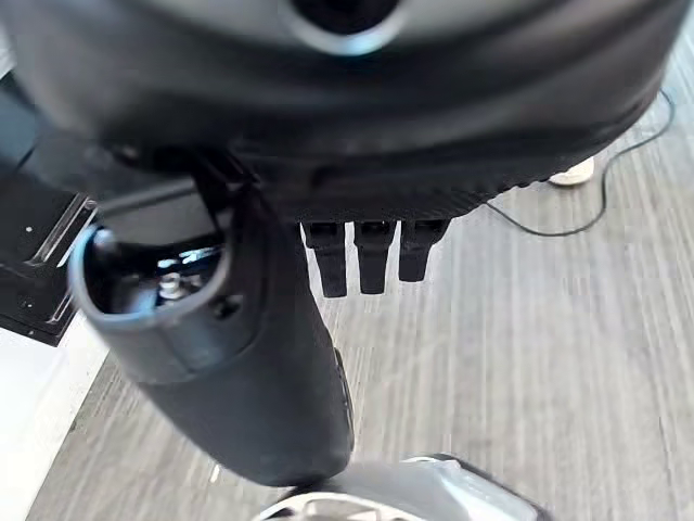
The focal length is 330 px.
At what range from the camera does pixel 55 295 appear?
0.733 m

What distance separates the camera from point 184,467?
717 mm

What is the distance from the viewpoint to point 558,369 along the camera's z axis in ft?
1.944

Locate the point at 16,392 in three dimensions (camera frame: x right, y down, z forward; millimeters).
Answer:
(-676, 247, 668)

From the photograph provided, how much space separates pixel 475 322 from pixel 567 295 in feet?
0.596

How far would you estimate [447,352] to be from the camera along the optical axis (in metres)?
0.666

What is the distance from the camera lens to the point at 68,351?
759mm

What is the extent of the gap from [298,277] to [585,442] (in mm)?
670

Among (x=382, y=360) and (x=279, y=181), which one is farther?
(x=382, y=360)

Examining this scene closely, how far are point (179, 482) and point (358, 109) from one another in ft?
2.910

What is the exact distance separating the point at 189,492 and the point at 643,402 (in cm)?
87.0

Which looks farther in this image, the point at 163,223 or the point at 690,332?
the point at 690,332

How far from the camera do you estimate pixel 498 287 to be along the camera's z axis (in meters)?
0.694

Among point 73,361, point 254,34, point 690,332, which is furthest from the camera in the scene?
point 73,361

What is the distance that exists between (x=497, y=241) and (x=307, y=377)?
2.471ft

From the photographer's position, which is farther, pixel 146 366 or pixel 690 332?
pixel 690 332

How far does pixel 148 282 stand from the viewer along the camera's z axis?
6.0 centimetres

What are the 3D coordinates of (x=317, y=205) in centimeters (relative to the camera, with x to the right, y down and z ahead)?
(-0.6, -1.4, 7.1)

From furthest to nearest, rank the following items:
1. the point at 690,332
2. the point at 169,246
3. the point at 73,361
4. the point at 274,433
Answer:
1. the point at 73,361
2. the point at 690,332
3. the point at 274,433
4. the point at 169,246

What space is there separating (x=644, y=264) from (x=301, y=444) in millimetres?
798

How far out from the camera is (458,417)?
1.995 feet

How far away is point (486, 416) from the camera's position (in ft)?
1.951

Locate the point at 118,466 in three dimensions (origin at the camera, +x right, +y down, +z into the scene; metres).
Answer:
(-0.529, 0.453, 0.767)
